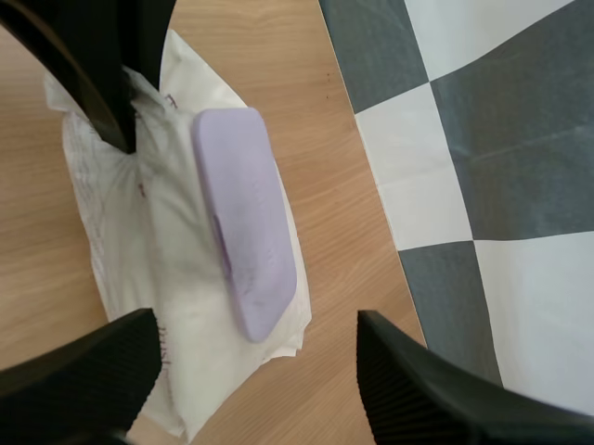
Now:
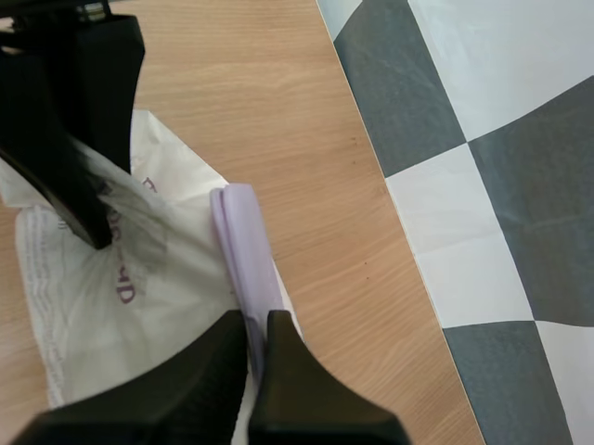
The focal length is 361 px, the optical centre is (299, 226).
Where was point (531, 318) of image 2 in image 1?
[470, 238]
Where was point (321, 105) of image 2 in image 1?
[298, 39]
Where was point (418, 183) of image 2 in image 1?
[384, 119]
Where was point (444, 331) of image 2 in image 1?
[399, 253]
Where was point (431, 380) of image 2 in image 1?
[386, 293]
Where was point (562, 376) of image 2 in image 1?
[490, 283]
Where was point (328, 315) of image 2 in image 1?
[301, 232]
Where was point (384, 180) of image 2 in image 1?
[354, 116]
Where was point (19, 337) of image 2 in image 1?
[31, 231]
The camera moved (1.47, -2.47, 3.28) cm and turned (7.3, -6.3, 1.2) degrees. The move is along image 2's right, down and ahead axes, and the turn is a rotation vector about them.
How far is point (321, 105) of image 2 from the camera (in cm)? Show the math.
Same point in image 1: (298, 39)
Lens distortion: small
With the camera's turn undone = (298, 39) rotated by (-7.3, 6.3, -1.2) degrees = (334, 93)
Shift in x = 334 - 321 = 13 px
Pixels from centre = 334 - 299 = 35 px
Depth = (focal length * move right - pixels from centre * move ahead) / shift = (361 * 1.47 - 35 * 3.28) / 13 = (530.67 - 114.8) / 13 = 415.87 / 13 = 32.0 cm
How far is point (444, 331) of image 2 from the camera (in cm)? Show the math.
Same point in image 1: (399, 253)
Lens distortion: small
With the camera's turn undone = (399, 253) rotated by (-7.3, 6.3, -1.2) degrees = (447, 299)
Shift in y = 299 - 331 = -32 px
Pixels from centre = 299 - 226 = 73 px
Depth = (focal length * move down - pixels from centre * move ahead) / shift = (361 * (-2.47) - 73 * 3.28) / (-32) = (-891.67 - 239.44) / (-32) = -1131.11 / (-32) = 35.3 cm
